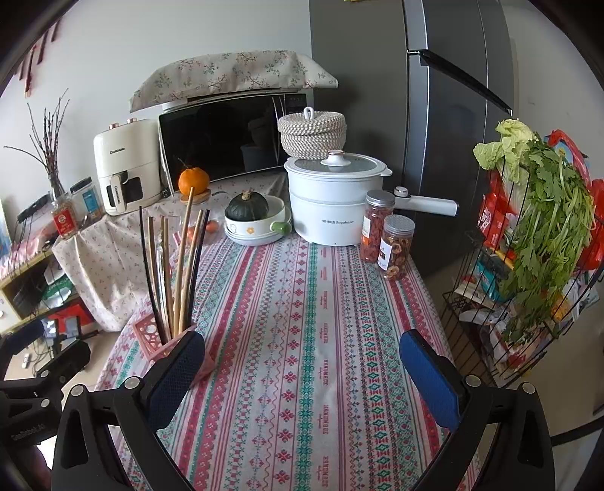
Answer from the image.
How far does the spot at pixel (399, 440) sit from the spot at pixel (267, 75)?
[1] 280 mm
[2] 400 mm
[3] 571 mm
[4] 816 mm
[4] 816 mm
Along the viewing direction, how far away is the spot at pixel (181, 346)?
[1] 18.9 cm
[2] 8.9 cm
[2] 8.9 cm
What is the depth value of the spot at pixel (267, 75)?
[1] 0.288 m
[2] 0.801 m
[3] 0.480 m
[3] 0.480 m
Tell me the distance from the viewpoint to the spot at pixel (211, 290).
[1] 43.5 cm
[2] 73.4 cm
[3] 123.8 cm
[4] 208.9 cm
[1] 43.5 cm
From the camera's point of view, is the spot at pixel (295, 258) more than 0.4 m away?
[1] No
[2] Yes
[2] Yes
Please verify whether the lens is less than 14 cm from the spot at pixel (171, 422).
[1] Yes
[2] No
[2] No
